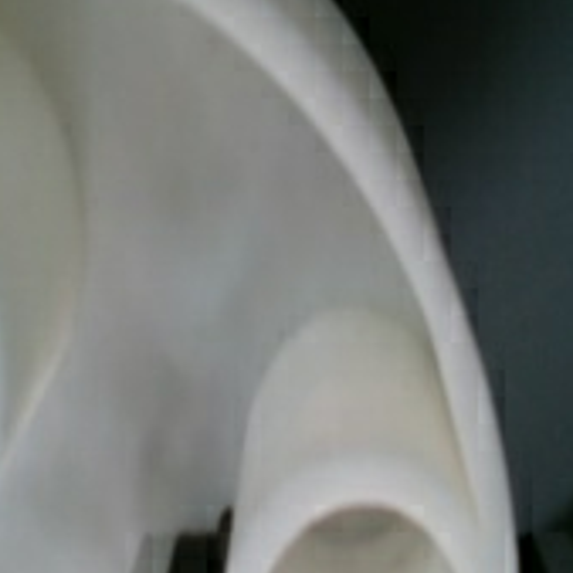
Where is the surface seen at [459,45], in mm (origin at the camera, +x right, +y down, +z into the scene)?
(35, -27, 106)

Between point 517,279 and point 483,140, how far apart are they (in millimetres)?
20

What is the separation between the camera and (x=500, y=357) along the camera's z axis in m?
0.121

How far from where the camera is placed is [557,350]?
12.1cm

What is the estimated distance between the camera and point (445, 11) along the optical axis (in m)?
0.105

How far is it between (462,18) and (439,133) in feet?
0.044

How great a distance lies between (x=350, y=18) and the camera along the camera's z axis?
0.104 m

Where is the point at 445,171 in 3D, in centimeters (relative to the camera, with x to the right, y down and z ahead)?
(3.4, -1.4, 11.2)

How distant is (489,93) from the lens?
0.354 ft

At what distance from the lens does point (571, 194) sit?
4.44 inches

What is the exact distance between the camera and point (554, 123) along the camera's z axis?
10.9 cm

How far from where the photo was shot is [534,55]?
4.19 inches

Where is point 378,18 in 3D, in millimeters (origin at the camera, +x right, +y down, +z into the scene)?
(18, -30, 105)

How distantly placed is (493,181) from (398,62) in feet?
0.084

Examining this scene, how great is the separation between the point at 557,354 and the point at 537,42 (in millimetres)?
41

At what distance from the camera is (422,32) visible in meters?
0.105
